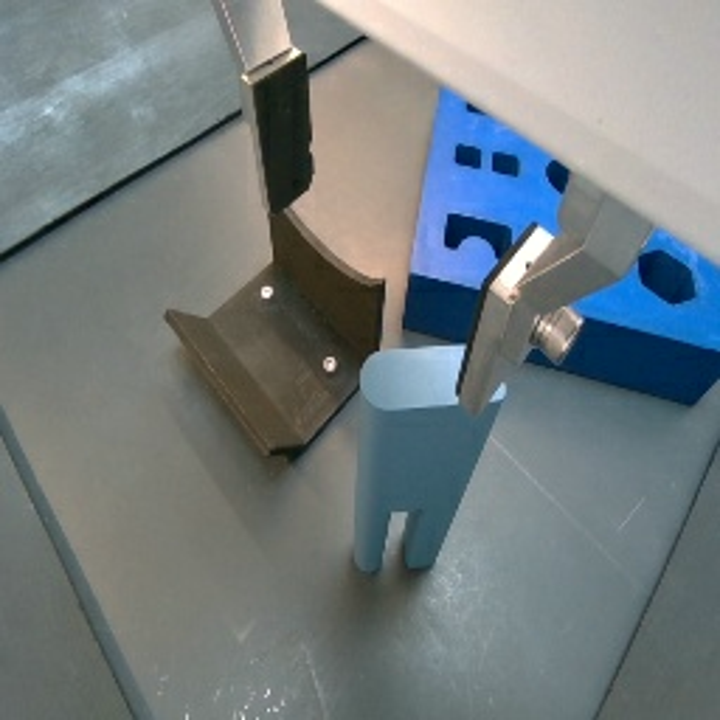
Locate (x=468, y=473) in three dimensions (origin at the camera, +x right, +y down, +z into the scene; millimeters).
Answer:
(52, 38, 196)

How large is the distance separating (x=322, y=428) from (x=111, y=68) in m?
0.34

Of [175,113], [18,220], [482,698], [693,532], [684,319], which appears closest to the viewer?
[482,698]

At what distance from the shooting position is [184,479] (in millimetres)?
300

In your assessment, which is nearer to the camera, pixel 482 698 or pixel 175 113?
pixel 482 698

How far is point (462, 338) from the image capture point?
0.35m

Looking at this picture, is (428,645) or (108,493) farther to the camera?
(108,493)

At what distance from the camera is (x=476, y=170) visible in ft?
1.23

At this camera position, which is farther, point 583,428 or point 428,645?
point 583,428

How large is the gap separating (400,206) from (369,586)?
0.27 meters

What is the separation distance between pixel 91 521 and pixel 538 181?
390 millimetres

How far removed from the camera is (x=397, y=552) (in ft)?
0.92

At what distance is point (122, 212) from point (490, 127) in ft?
1.15

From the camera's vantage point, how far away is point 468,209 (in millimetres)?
352

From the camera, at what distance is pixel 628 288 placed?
31.6 cm

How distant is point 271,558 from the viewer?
0.913 ft

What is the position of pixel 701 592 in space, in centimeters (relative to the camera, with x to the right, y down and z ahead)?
(20.1, 10.0, 25.0)

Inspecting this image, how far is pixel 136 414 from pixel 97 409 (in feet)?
0.10

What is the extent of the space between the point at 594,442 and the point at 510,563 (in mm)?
99

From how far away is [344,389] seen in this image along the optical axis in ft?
1.07

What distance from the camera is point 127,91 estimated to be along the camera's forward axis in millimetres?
430

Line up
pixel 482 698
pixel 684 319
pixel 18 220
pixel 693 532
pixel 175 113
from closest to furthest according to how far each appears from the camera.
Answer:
pixel 482 698, pixel 693 532, pixel 684 319, pixel 18 220, pixel 175 113

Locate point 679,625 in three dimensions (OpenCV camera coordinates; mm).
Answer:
(184, 112, 244)
